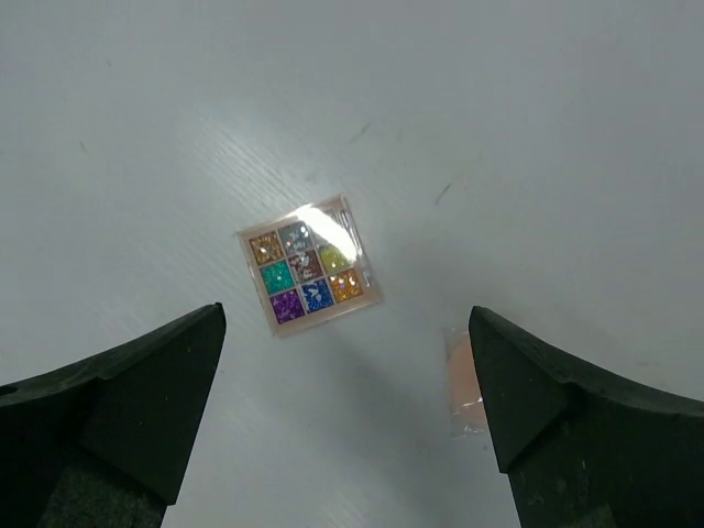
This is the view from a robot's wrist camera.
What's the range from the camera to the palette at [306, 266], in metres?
0.274 meters
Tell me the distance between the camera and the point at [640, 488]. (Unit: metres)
0.061 meters
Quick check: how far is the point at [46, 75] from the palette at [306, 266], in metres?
0.212 meters
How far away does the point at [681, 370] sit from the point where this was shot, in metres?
0.269 meters
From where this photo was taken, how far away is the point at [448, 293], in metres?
0.273 meters
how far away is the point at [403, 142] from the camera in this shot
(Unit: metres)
0.274 meters
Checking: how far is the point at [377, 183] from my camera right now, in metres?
0.274 meters
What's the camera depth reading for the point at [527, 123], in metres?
0.273 meters
